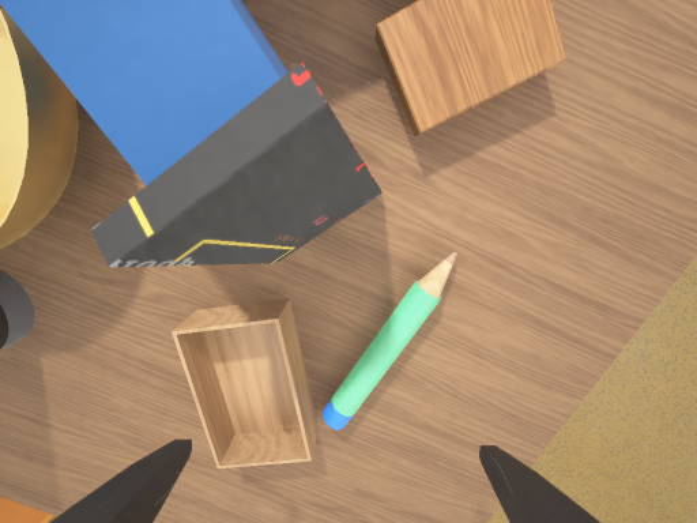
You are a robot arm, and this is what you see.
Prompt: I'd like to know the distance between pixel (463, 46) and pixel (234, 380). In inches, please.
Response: 8.2 inches

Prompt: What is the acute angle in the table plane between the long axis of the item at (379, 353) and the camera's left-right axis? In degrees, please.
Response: 59°

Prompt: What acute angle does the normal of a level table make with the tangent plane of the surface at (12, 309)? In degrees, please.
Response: 0°

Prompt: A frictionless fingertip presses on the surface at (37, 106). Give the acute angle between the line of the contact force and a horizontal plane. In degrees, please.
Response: 1°

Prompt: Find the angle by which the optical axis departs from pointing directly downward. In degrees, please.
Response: 17°

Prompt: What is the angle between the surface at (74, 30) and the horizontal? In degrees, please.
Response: 0°

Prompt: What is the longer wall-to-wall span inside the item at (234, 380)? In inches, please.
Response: 3.4 inches

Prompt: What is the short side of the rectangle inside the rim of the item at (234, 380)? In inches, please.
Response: 2.1 inches

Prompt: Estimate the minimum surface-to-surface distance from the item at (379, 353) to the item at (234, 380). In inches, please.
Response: 0.3 inches

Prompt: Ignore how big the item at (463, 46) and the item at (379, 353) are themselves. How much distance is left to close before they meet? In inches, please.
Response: 2.3 inches

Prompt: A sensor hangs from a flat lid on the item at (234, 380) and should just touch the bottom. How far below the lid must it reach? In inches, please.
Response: 0.9 inches

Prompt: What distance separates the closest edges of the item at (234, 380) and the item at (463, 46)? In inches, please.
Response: 4.2 inches

